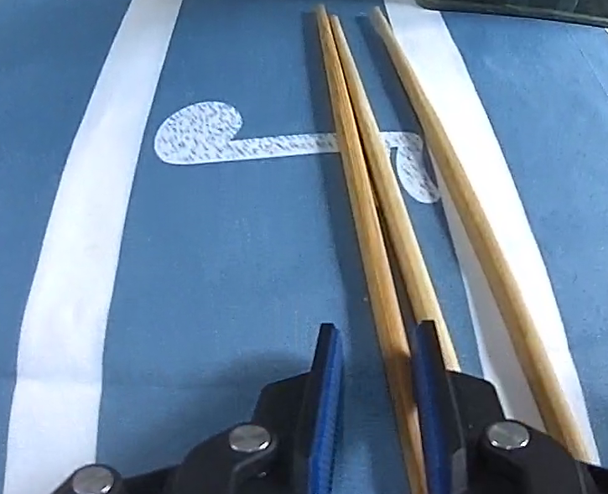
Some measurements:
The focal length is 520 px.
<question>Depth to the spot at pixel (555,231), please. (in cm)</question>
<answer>It's 15.9 cm away.</answer>
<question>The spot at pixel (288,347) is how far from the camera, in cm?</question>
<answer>About 13.8 cm from the camera.</answer>
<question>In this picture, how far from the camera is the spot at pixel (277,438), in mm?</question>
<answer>81 mm from the camera.</answer>
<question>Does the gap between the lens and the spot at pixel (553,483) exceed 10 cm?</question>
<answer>no</answer>
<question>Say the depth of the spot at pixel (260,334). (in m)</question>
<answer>It's roughly 0.141 m from the lens.</answer>
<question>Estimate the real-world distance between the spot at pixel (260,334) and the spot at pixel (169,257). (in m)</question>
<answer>roughly 0.038 m</answer>
